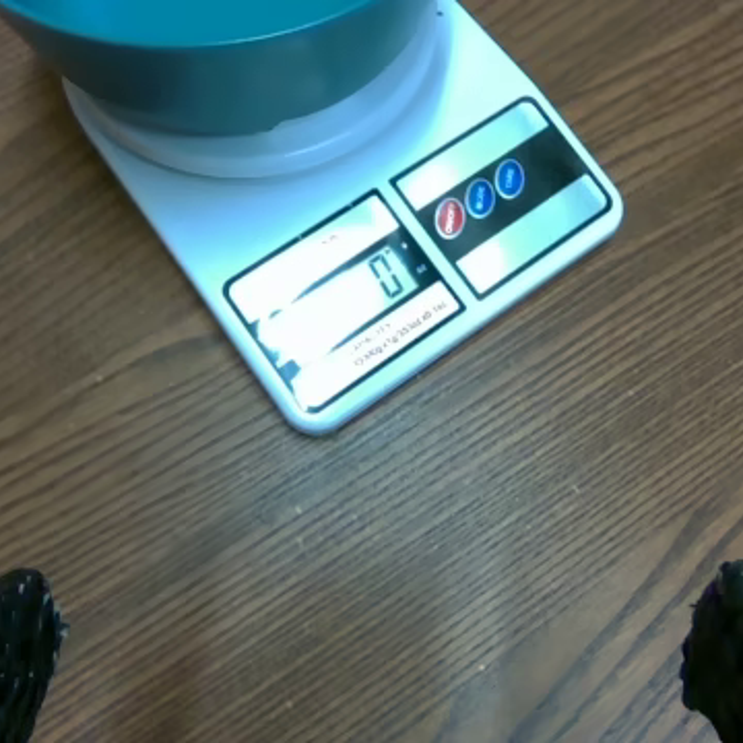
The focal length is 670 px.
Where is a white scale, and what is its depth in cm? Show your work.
Location: (368, 225)
Edges: (184, 270), (501, 49)
Size in pixels = √((501 - 184)² + (270 - 49)²) = 386 px
True size ≈ 15.1 cm
Depth = focal length · true size / size in pixels = 670 · 15.1 / 386 = 26.2 cm
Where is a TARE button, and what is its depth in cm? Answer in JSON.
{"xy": [510, 176], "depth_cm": 25.2}
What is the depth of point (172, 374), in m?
0.245
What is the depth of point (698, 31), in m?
0.299
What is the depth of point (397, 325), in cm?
23.6
